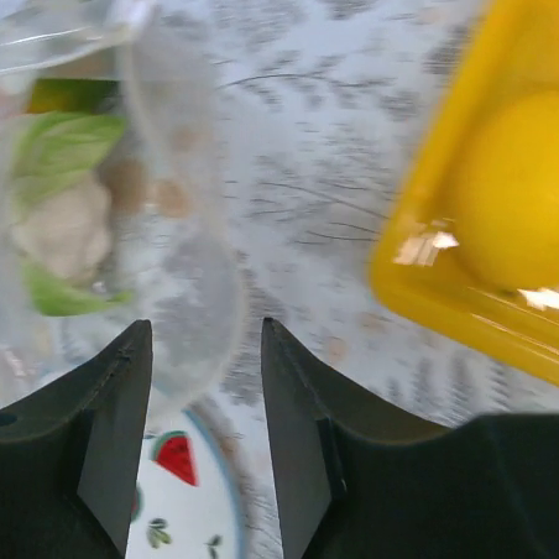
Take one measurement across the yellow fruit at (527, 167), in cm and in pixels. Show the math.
Actual size ≈ 7.8 cm
Endpoints: (527, 97), (527, 288)
Apparent size = 288 − 97 = 191 px
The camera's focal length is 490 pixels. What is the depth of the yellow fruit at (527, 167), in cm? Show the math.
Distance = focal length × actual size / apparent size = 490 × 7.8 / 191 = 20.0 cm
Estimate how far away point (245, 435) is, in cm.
30.6
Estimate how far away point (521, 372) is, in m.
0.24
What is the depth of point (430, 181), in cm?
20.3
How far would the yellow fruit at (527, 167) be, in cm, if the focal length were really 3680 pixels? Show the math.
Distance = focal length × actual size / apparent size = 3680 × 7.8 / 191 = 150.3 cm
